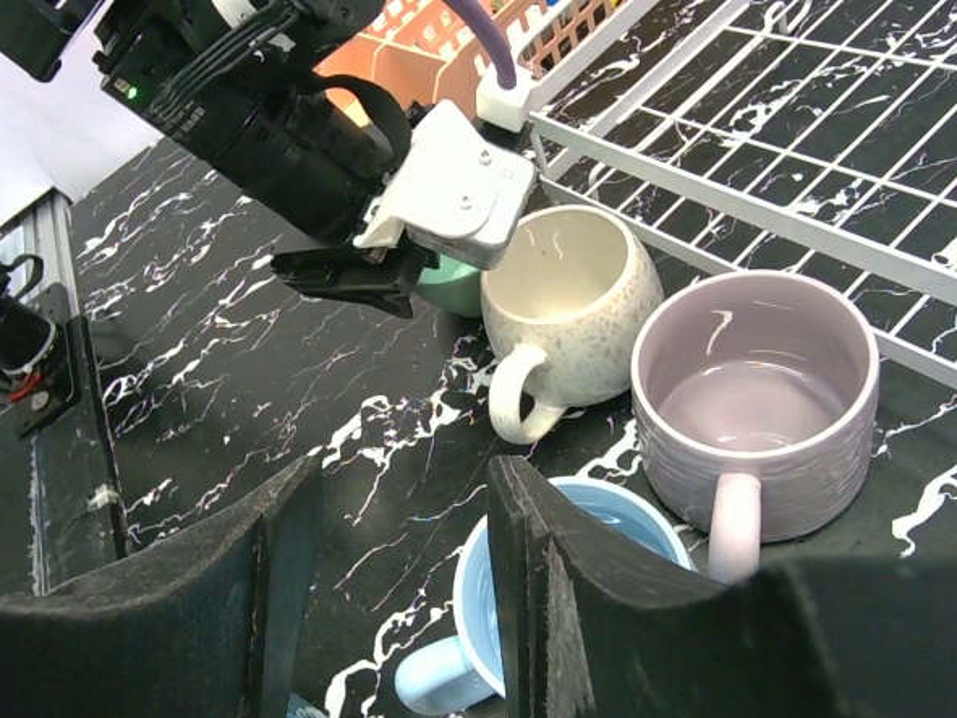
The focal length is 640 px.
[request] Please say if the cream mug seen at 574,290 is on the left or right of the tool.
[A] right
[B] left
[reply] [A]
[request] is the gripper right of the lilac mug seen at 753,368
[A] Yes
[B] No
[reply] [B]
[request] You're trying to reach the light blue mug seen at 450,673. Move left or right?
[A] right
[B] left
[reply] [A]
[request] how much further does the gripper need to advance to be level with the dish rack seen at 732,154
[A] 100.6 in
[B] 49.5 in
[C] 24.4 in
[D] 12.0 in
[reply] [D]
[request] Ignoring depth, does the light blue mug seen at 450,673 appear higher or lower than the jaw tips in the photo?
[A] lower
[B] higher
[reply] [A]
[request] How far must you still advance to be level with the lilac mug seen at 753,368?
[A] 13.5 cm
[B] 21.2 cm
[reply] [A]
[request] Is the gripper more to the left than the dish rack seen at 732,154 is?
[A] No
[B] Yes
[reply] [B]
